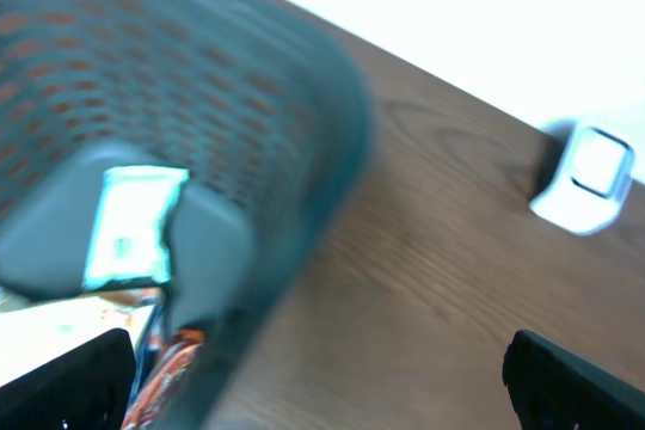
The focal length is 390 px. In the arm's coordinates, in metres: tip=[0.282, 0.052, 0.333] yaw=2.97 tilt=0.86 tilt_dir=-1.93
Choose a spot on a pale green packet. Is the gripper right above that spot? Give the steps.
Pale green packet: at (129, 256)
Where the gripper would land: (243, 367)
Offset right in the image ≈ -0.119 m
Offset up in the image ≈ 0.097 m
Image right, in the arm's axes = (cos(yaw), sin(yaw)) = (cos(2.97), sin(2.97)) = (-0.985, 0.171)
Image up, in the arm's axes = (-sin(yaw), cos(yaw)) = (-0.171, -0.985)
Move = offset right × image right + offset up × image up = -0.119 × (-0.985, 0.171) + 0.097 × (-0.171, -0.985) = (0.101, -0.116) m
Goal = tip + move = (0.282, 0.052) + (0.101, -0.116) = (0.383, -0.064) m
Length of the move = √(0.101² + (-0.116)²) = 0.154 m
Lined up (within 0.02 m)? 0.154 ≥ 0.02, so no
